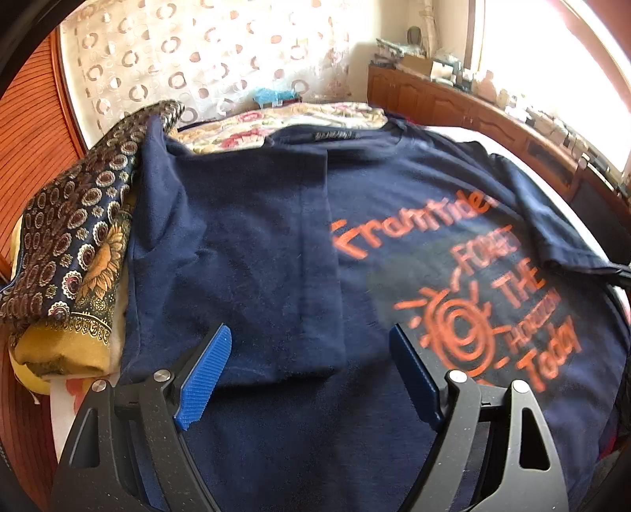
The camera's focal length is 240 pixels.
Judging from the image, how far is pixel (494,144) from the navy T-shirt seen at (256,252)?
A) 478mm
B) 782mm
A) 478mm
What's the distance between pixel (445,394) and pixel (282,140)?
A) 551mm
B) 261mm
B) 261mm
Distance of the navy T-shirt seen at (256,252) from the lens?
A) 150mm
B) 603mm
C) 301mm
D) 1209mm
A) 150mm
Is distance camera to pixel (411,353) smaller than 40mm?
A) No
B) Yes
A) No
How far does the camera sit from pixel (339,472)?
A) 156mm
B) 223mm
C) 109mm
D) 76mm
D) 76mm
How far do you reckon pixel (213,370) is from pixel (339,472)?
A) 47mm
B) 31mm
C) 70mm
D) 21mm
C) 70mm
i need the depth for pixel (445,394)
A) 63mm
B) 295mm
C) 137mm
D) 636mm
A) 63mm
